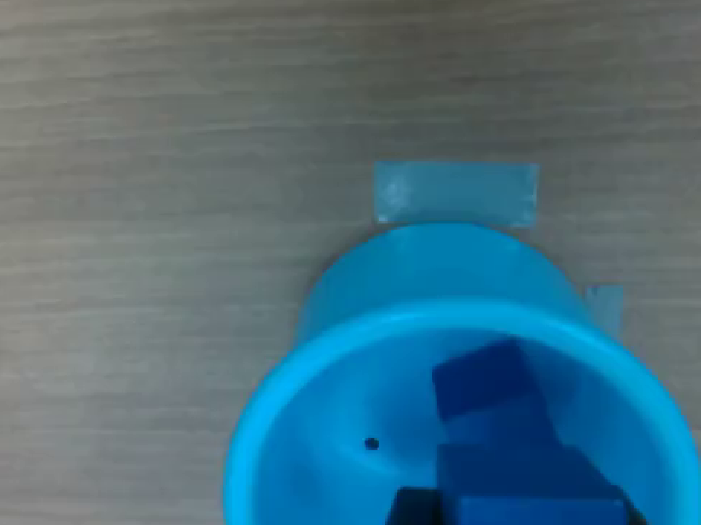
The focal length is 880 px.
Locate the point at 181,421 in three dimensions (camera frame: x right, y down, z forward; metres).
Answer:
(-0.052, 0.049, 0.273)

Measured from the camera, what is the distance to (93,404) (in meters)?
0.27

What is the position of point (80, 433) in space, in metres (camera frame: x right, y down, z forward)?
(-0.084, 0.053, 0.277)

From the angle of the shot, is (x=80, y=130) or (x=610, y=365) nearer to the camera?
(x=610, y=365)

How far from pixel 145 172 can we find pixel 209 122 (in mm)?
24

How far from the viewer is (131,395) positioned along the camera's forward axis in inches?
10.66

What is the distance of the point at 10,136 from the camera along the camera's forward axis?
0.791 ft

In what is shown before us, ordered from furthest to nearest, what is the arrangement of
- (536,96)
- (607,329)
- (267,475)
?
(607,329) > (536,96) > (267,475)

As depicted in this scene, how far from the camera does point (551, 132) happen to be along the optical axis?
0.767ft

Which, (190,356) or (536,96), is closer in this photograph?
(536,96)

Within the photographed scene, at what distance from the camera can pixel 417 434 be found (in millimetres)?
265

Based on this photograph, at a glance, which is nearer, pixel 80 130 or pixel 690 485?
pixel 690 485

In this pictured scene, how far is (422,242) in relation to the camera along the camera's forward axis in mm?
227

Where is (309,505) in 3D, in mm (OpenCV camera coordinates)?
(-11, 64, 235)

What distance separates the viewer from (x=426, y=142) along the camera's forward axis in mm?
236

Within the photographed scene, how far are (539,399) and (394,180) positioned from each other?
2.70 inches

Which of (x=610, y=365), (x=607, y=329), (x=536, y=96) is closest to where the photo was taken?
(x=610, y=365)

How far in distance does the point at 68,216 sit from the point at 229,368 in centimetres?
6.5

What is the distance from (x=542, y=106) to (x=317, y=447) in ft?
0.37

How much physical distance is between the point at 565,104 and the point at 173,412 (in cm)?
14.7

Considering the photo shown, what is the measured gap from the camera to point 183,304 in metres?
0.26

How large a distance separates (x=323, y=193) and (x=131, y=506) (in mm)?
124

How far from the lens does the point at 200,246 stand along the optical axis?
0.824ft
